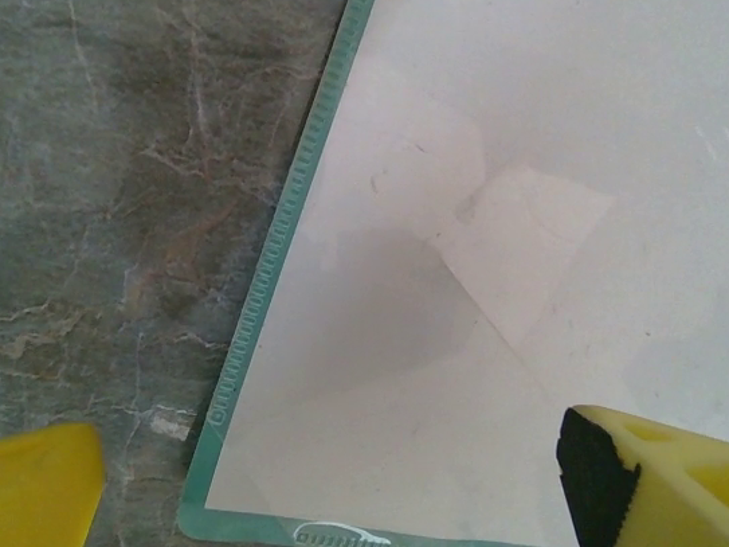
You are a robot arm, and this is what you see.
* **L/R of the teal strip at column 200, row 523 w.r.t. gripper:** left
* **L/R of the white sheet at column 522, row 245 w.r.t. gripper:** right
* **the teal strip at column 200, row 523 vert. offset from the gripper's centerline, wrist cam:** down 1.4 inches
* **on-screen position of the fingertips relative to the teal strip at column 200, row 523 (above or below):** above
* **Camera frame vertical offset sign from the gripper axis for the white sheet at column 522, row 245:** up
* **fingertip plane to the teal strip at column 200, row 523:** 0.3 inches
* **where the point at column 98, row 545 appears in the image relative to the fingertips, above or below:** below
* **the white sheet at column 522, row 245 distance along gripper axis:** 1.4 inches
